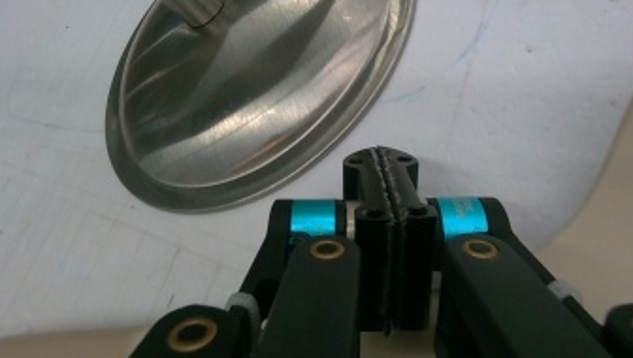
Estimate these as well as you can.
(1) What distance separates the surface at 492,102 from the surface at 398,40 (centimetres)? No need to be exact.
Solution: About 4 cm
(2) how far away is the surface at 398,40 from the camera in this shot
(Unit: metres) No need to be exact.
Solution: About 0.13 m
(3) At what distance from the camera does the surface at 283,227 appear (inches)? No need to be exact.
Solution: About 3 in
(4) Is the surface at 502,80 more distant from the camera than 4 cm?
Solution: Yes
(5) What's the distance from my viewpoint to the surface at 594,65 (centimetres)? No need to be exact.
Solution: About 9 cm
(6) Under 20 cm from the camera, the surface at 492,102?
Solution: Yes
